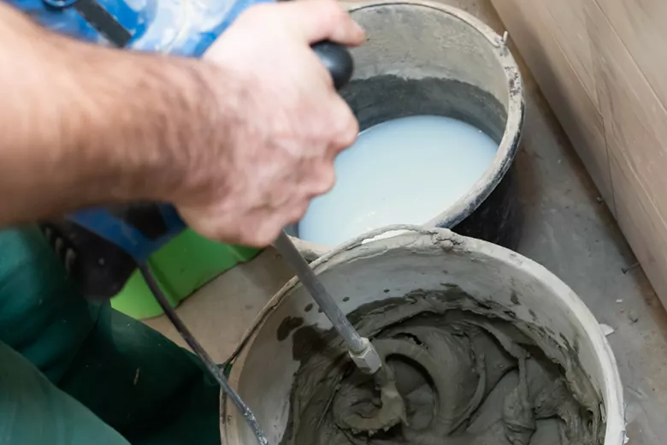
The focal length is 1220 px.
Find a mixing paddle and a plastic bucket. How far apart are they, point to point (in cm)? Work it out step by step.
Mixing paddle: at (351, 341), depth: about 89.1 cm
Plastic bucket: at (395, 280), depth: about 98.7 cm
Gap in the image plane: about 6.3 cm
Depth gap = 98.7 - 89.1 = 9.6 cm
Distance = sqrt(gap in the image plane^2 + depth gap^2) = sqrt(6.3^2 + 9.6^2) = 11.5 cm
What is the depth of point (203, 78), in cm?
63.6
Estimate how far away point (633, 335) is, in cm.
105.6
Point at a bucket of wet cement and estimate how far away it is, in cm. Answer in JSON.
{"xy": [457, 431], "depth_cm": 103.9}
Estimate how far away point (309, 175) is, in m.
0.680
